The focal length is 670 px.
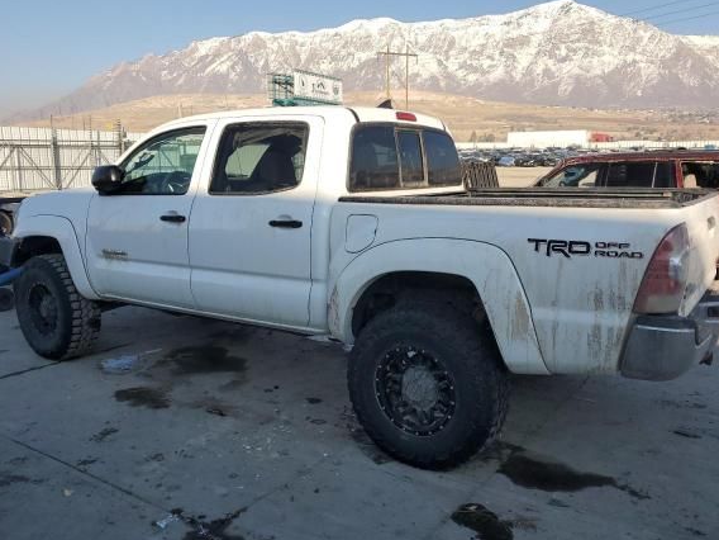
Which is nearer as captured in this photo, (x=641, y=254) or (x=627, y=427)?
(x=641, y=254)

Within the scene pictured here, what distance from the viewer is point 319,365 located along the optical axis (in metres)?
5.58

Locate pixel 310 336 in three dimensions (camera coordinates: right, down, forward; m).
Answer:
(-0.31, 0.42, 4.26)

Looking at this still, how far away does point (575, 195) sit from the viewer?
4557 millimetres

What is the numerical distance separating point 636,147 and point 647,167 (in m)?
70.0

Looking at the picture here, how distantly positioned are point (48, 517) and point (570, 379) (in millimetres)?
3703

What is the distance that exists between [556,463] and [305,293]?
5.76ft

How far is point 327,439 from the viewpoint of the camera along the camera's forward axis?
4.12 m

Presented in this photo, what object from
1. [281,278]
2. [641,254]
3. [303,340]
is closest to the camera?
[641,254]

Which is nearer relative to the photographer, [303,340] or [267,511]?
[267,511]

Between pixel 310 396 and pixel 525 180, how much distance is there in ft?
110

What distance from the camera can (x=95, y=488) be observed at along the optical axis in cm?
353

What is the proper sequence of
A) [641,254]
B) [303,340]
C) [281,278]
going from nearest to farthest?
1. [641,254]
2. [281,278]
3. [303,340]

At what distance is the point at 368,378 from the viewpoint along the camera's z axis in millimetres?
3762

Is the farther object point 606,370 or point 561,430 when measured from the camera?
point 561,430

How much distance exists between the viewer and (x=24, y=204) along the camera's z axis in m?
5.72

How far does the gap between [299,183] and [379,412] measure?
1.45 meters

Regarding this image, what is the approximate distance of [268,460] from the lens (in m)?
3.84

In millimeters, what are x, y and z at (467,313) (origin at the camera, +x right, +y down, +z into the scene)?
(587, 237, 3629)

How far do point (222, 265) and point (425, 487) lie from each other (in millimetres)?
1944

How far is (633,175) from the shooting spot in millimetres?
8991

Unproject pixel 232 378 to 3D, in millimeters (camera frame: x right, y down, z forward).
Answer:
(-991, 844, 5255)

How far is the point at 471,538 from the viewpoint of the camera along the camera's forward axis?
3.06m
